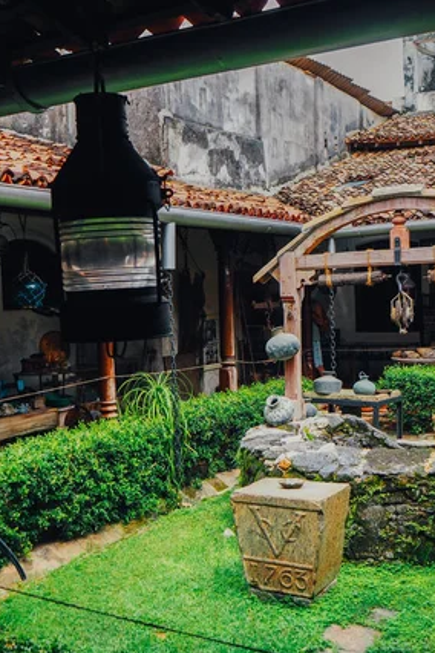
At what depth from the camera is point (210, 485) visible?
971cm

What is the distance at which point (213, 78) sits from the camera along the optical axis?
1466 centimetres

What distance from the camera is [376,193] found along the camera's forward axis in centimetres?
909

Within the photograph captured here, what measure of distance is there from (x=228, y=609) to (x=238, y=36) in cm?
471

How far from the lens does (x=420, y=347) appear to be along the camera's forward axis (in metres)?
14.5

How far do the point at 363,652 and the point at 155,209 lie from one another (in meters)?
3.94

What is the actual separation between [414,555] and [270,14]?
5571mm

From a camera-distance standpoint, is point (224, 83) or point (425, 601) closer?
point (425, 601)

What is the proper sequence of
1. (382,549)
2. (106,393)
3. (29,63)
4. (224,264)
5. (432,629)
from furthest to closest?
(224,264), (106,393), (382,549), (432,629), (29,63)

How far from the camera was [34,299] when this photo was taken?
9.36 metres

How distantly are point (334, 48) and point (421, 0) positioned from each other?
311 mm

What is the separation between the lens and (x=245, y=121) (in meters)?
15.6

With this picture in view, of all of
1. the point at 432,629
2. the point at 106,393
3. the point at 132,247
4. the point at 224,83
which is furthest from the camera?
the point at 224,83

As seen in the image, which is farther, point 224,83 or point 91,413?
point 224,83

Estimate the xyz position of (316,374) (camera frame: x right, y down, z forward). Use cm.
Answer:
(170, 83, 1377)

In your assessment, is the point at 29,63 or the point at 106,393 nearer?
the point at 29,63

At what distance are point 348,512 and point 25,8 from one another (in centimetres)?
536

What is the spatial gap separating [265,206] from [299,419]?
491 cm

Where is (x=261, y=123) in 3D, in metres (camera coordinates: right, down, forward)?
(0.87, -4.01, 16.03)

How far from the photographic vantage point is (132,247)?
2368 millimetres

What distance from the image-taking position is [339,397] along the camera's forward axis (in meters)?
10.5

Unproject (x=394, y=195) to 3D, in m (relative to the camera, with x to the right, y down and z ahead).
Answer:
(1.99, -1.47, 9.03)

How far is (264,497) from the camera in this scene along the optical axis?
243 inches
